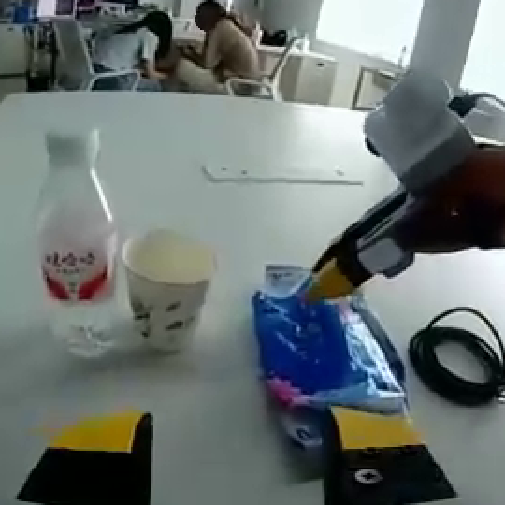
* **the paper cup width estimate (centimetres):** 5.6
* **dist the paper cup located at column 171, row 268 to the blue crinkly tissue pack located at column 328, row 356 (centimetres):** 14.1
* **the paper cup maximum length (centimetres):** 8.9
